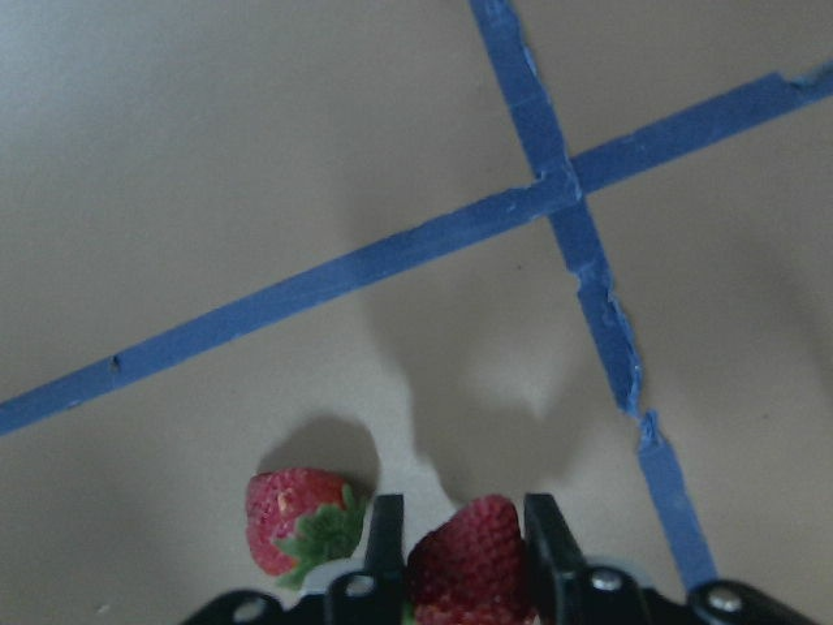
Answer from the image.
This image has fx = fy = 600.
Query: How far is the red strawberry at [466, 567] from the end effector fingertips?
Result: 0.6 in.
